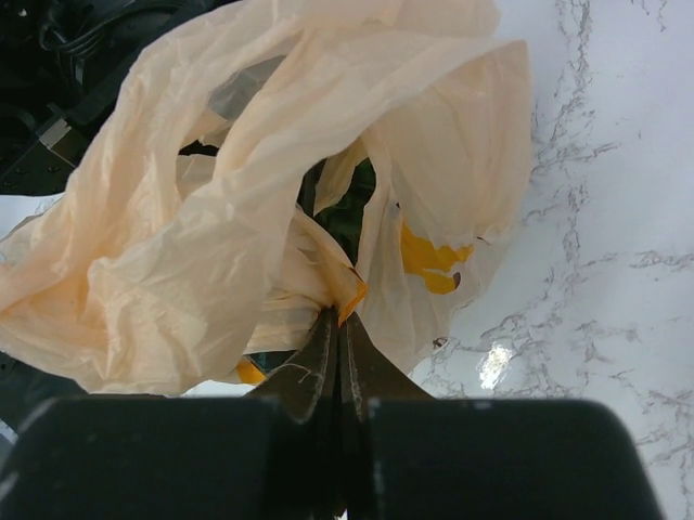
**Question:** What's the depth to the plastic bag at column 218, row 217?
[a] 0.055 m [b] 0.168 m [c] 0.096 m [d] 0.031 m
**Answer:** c

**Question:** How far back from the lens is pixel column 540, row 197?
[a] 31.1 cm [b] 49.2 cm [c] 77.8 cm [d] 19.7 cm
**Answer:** a

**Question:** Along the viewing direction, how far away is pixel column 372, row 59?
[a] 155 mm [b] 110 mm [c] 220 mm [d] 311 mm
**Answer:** b

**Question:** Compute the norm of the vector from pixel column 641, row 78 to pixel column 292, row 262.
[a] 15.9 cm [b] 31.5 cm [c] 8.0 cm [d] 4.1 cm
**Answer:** b

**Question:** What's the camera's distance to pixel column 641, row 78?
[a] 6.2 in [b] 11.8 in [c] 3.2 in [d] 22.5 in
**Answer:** b

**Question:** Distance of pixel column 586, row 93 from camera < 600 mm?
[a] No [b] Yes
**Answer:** b

